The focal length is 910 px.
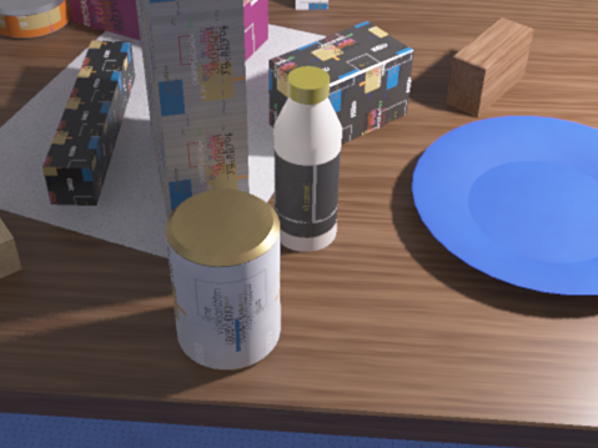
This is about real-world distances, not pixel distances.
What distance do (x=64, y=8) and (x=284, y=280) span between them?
17.66 inches

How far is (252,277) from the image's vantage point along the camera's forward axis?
0.58 m

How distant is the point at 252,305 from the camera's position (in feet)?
1.95

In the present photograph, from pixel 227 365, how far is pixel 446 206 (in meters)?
0.24

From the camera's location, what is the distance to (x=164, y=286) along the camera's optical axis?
696mm

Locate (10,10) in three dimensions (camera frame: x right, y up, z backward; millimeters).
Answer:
(-299, 221, -937)

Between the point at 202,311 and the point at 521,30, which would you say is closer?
the point at 202,311

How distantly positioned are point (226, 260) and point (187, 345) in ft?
0.32

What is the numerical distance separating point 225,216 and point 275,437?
3.542ft

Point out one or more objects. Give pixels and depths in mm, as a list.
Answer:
- block (488, 66): 831 mm
- box (90, 125): 777 mm

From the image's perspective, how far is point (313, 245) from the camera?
2.370 feet

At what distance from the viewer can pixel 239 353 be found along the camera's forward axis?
0.62 metres

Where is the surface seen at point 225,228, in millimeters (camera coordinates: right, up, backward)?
(-47, -3, -583)

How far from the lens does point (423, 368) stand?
64.0 cm

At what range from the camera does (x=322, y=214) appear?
2.308ft

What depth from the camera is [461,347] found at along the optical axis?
65.5cm
